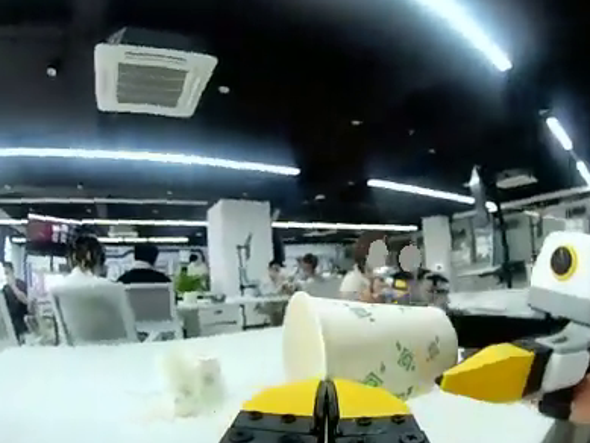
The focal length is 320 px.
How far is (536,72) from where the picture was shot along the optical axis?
219.9 cm

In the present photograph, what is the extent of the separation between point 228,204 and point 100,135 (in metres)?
2.66

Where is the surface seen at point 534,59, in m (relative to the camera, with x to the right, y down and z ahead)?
(2.117, -1.528, 2.041)

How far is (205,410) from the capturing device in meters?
0.46

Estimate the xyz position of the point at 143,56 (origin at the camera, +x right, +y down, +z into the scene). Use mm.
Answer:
(-1086, -1139, 1851)

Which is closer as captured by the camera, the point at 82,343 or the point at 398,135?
the point at 82,343

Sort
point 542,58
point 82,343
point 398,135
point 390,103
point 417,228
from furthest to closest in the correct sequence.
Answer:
point 417,228 → point 398,135 → point 390,103 → point 542,58 → point 82,343

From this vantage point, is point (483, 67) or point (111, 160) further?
point (111, 160)

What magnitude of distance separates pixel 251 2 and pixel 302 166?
2.82m

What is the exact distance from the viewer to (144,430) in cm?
37.4

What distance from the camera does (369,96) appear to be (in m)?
2.92

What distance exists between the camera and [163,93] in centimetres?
234.5

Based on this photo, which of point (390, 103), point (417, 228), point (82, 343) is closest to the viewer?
point (82, 343)

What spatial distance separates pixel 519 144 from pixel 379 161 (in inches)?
83.63

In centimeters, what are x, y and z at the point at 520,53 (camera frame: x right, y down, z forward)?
(192.2, -152.3, 201.7)

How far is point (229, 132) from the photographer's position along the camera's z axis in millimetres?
3503

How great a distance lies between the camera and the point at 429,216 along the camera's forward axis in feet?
16.91

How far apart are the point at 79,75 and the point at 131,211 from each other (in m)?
3.77

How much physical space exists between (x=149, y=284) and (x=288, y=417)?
88.67 inches

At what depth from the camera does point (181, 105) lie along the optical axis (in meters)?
2.58

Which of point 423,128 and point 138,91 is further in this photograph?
point 423,128

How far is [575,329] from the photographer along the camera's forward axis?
13.3 centimetres

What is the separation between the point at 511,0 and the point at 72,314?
10.879 feet
